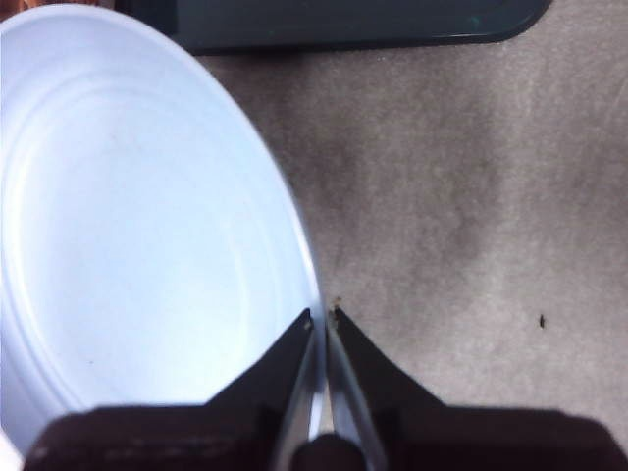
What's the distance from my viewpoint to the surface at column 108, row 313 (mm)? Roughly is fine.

Estimated at 192 millimetres.

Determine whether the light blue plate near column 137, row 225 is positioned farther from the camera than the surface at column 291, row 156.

no

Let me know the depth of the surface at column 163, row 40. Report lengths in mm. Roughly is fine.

I'd estimate 135 millimetres.

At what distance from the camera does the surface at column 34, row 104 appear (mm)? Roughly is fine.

Looks like 171 millimetres.

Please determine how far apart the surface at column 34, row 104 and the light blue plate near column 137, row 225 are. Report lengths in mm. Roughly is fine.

60 millimetres or so.

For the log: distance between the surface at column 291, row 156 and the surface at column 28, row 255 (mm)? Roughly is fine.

138 millimetres or so.

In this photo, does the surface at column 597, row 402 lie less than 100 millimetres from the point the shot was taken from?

no

